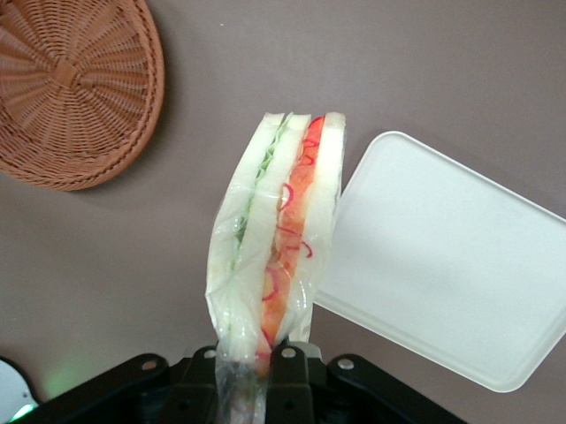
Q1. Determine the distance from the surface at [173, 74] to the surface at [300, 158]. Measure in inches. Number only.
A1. 14.2

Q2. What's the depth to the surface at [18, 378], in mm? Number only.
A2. 560

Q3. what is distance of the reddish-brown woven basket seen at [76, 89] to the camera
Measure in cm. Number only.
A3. 44.9

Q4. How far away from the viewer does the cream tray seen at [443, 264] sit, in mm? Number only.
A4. 481

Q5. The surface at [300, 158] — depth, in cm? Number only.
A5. 16.7

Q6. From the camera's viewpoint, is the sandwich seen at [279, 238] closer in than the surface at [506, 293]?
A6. Yep.

